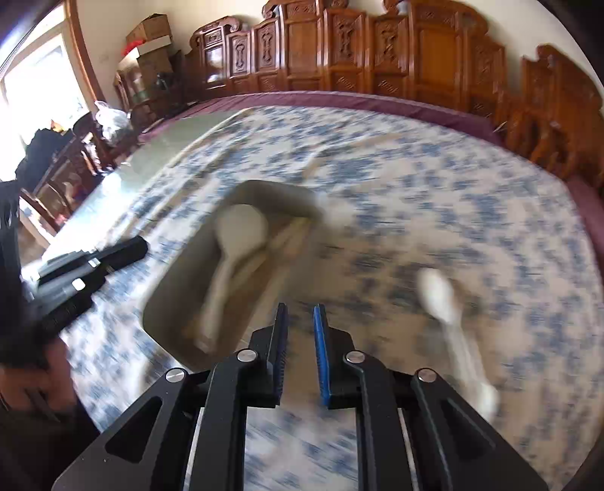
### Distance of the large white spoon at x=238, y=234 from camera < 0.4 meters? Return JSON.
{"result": true}

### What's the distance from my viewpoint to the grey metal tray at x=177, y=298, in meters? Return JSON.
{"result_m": 0.224}

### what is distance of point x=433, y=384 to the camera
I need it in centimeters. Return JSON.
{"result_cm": 6.0}

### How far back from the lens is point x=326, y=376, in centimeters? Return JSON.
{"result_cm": 7.3}

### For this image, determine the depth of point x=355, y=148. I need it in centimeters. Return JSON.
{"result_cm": 38.0}

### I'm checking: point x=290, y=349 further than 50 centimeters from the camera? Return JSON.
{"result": false}

